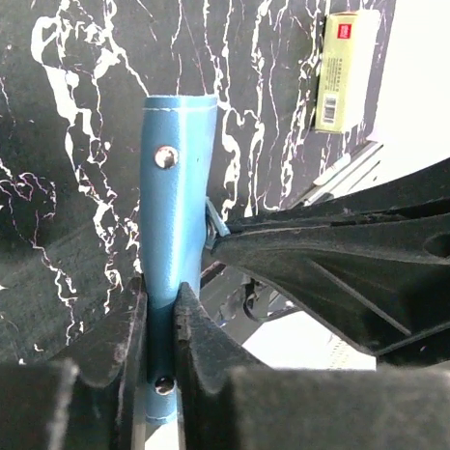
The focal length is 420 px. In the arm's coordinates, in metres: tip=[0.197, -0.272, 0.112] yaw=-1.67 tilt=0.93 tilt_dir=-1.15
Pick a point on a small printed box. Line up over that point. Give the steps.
Small printed box: at (351, 27)
Spot straight below the gripper: (10, 210)
Gap right in the image ≈ 0.348 m
Gap up in the image ≈ 0.082 m
Image right, in the arm's axes = (cos(yaw), sin(yaw)) = (cos(-1.67), sin(-1.67)) = (-0.099, -0.995)
Image up, in the arm's axes = (-sin(yaw), cos(yaw)) = (0.995, -0.099)
Move = gap right · image right + gap up · image up = 0.348 · (-0.099, -0.995) + 0.082 · (0.995, -0.099) = (0.047, -0.354) m
New position = tip + move = (0.197, -0.272) + (0.047, -0.354) = (0.244, -0.626) m
Length of the move = √(0.047² + (-0.354)²) = 0.357 m
Lined up already (within 0.02 m)? 0.357 ≥ 0.02, so no
